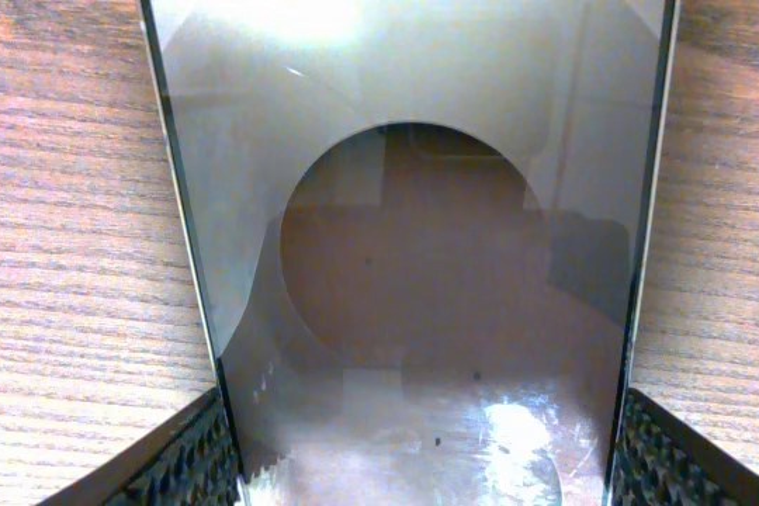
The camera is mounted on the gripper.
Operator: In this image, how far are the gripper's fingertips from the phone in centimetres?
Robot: 5.7 cm
